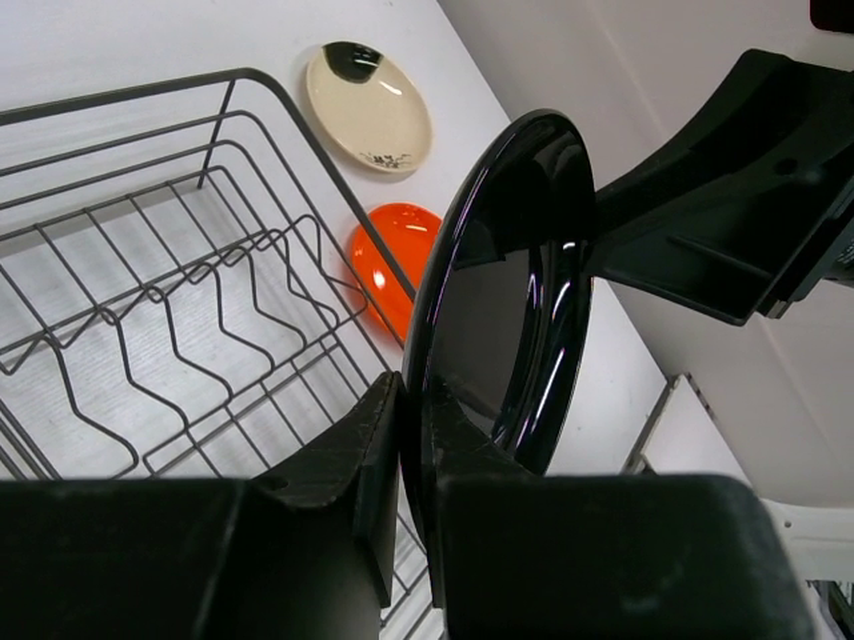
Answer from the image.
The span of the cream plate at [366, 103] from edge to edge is 14.9 cm.
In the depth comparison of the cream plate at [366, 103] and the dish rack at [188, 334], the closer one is the dish rack.
